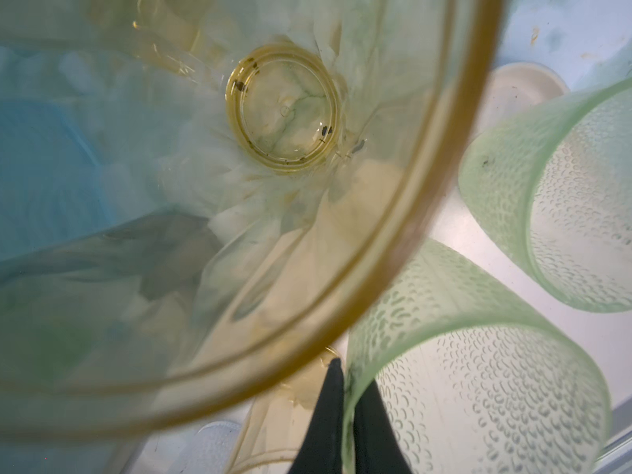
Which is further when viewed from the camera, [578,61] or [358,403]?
[578,61]

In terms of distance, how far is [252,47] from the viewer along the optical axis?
14.0cm

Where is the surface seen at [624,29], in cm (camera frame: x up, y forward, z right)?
(10.5, 11.7, 16.8)

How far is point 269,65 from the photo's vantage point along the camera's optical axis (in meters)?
0.14

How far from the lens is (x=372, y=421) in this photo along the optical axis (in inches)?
2.64

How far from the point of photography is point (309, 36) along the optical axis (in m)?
0.14

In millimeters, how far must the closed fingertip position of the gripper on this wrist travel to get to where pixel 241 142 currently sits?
126

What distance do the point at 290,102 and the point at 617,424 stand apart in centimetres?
33.2

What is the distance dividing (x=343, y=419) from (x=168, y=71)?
172 mm

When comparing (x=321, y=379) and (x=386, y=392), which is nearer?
(x=386, y=392)

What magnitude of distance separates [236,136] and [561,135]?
148 mm

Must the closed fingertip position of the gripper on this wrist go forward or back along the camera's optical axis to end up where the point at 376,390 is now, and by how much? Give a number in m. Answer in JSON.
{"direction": "back", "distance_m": 0.018}

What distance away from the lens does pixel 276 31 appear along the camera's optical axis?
0.14m

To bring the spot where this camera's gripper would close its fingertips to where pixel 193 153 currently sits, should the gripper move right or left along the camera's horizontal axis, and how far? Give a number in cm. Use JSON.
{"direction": "left", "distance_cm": 8.1}

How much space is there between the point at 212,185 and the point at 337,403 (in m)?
0.14

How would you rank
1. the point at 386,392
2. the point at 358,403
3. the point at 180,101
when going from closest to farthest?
the point at 358,403 → the point at 386,392 → the point at 180,101

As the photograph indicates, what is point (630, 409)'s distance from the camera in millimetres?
188

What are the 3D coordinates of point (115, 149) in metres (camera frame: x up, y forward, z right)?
(0.048, 0.165, -0.114)

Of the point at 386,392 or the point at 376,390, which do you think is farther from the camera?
the point at 386,392

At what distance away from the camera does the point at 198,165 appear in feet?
0.54

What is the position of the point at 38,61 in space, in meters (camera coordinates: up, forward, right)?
(0.086, 0.154, -0.145)

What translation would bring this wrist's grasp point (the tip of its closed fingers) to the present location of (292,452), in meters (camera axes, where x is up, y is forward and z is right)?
(-0.043, 0.028, -0.021)

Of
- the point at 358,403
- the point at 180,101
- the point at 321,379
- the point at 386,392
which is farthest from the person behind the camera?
the point at 321,379

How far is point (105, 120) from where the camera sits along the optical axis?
16.0 cm

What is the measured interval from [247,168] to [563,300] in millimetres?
159

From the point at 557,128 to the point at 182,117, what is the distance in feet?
0.57

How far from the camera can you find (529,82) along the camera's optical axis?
0.12 metres
